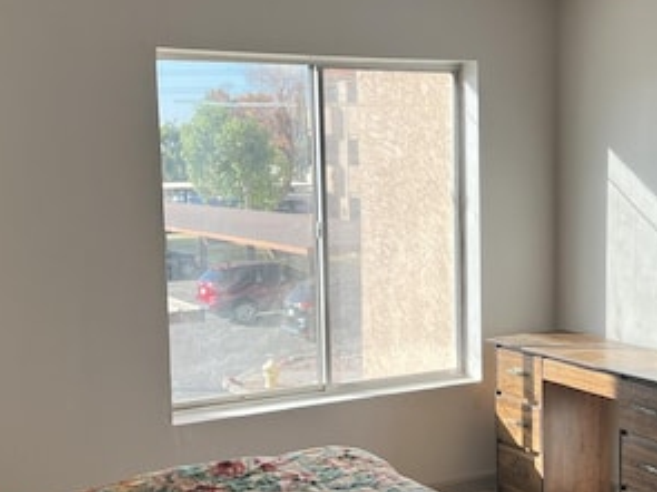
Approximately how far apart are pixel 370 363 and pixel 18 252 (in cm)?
172

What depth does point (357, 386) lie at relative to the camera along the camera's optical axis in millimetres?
4835

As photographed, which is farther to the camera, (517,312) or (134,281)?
(517,312)

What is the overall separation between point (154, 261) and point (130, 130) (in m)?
0.54

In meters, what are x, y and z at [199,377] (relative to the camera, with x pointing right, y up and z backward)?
(-0.56, -0.58, -4.51)

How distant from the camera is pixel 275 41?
4.41 m

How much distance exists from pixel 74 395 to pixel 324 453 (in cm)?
119

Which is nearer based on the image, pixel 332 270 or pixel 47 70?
pixel 47 70

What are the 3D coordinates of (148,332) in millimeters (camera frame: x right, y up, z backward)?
(-731, -357, -4237)

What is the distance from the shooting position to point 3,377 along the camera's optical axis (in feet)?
13.1

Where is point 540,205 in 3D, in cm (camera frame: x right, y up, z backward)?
(107, 20, -506)

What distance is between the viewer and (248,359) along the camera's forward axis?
15.2 ft

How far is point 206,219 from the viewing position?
4.46 meters

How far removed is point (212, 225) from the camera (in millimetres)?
4479

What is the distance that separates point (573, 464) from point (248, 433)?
4.89 feet

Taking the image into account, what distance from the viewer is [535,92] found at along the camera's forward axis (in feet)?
16.5

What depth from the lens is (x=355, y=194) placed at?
15.7 feet

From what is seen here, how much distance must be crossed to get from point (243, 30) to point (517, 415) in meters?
2.12

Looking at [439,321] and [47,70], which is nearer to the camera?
[47,70]

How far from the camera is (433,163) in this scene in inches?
196

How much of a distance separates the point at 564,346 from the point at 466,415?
626mm
